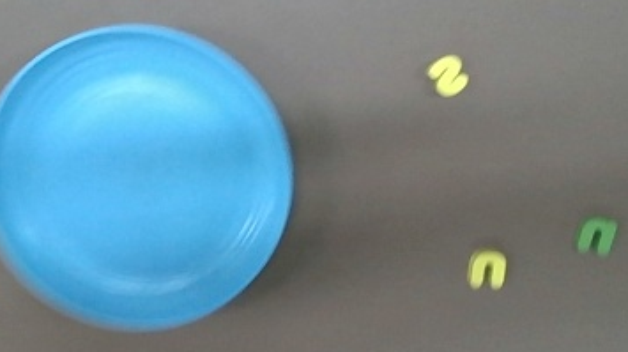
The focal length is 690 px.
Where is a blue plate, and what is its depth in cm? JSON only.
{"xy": [137, 158], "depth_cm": 44.9}
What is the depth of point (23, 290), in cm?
47.8
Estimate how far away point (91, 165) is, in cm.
45.0
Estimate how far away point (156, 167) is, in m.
0.45
